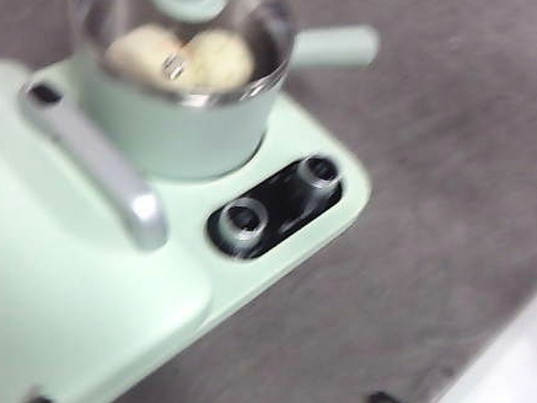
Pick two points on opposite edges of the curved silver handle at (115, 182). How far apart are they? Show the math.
Actual size ~ 13.4 cm
Endpoints: (30, 84), (165, 240)
Apparent size = sqrt((165 - 30)**2 + (240 - 84)**2) = 206 px
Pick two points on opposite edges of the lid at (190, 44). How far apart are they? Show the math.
Actual size ~ 14.6 cm
Endpoints: (78, 44), (293, 44)
Apparent size = 293 - 78 = 215 px
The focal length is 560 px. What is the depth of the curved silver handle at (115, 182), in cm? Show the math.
Distance = focal length * actual size / apparent size = 560 * 13.4 / 206 = 36.4 cm
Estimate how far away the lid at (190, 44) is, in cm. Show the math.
Distance = focal length * actual size / apparent size = 560 * 14.6 / 215 = 38.0 cm
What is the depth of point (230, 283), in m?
0.39
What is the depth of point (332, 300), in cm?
46.6
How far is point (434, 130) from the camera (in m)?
0.58
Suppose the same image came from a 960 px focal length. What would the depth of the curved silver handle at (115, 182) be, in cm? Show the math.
Distance = focal length * actual size / apparent size = 960 * 13.4 / 206 = 62.4 cm
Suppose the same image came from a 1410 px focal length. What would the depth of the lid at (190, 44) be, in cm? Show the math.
Distance = focal length * actual size / apparent size = 1410 * 14.6 / 215 = 95.7 cm
